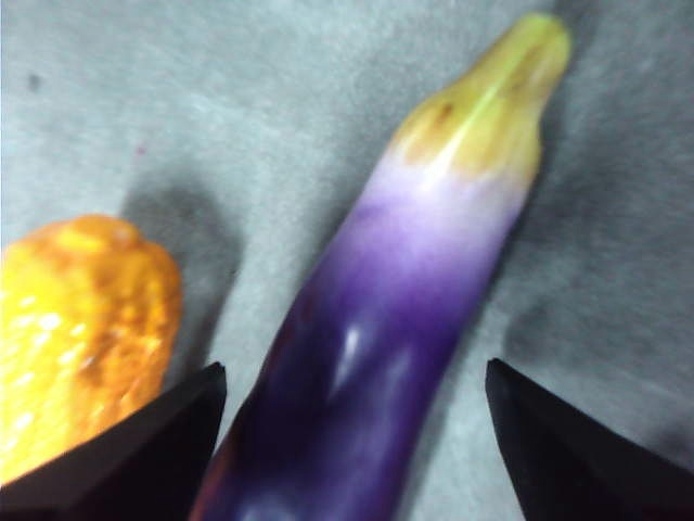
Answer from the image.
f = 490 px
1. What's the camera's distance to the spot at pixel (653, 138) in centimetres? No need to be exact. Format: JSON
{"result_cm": 12}
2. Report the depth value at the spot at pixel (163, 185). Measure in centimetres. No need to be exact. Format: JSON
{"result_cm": 15}
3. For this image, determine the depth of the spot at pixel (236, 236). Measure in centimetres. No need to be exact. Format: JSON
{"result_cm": 15}
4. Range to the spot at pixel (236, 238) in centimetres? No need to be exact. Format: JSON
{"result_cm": 15}
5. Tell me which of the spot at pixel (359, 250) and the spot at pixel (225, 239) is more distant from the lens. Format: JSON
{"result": "spot at pixel (225, 239)"}
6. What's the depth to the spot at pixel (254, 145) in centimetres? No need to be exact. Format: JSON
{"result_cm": 14}
